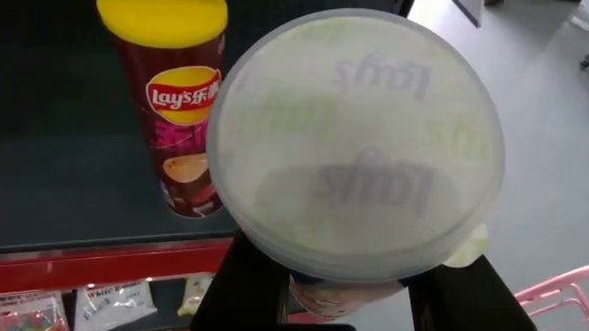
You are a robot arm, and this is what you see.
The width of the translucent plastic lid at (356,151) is 6.6 cm.
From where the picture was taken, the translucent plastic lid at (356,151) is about 7.2 cm away.
